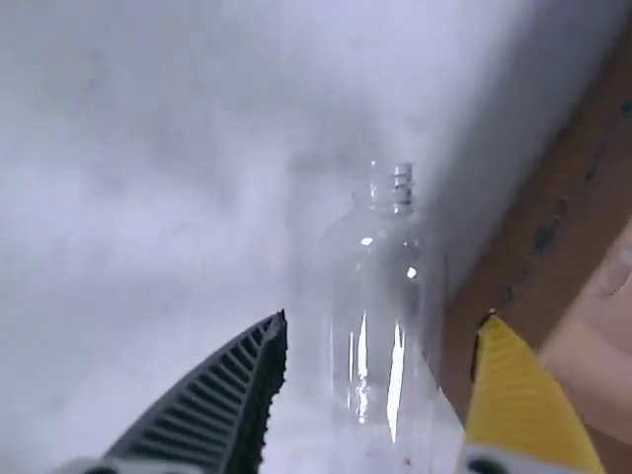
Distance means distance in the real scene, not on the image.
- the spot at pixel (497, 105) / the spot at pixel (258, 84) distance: 0.09 metres.
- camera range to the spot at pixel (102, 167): 0.15 metres.
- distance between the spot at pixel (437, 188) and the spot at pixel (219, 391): 0.11 metres.
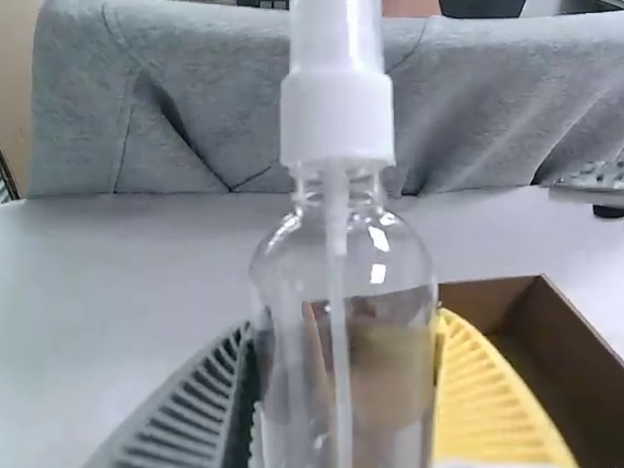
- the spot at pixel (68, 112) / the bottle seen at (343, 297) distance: 0.35 metres.
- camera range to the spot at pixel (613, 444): 0.25 metres.
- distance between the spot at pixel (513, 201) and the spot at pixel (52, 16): 0.42 metres.
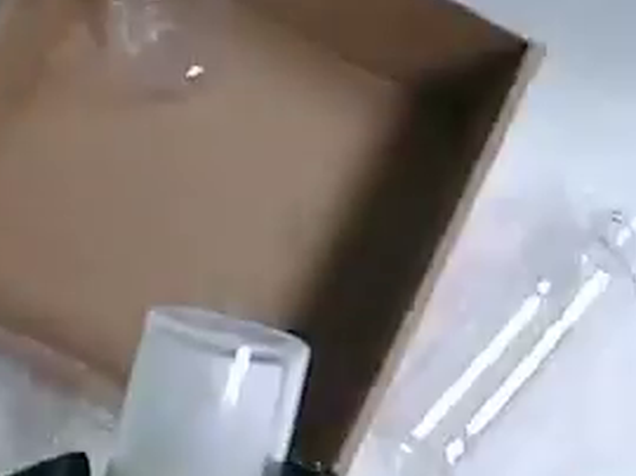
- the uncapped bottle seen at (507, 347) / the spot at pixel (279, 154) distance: 0.10 metres.
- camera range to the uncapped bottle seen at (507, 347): 0.36 metres.
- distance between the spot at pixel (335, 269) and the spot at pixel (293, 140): 0.05 metres.
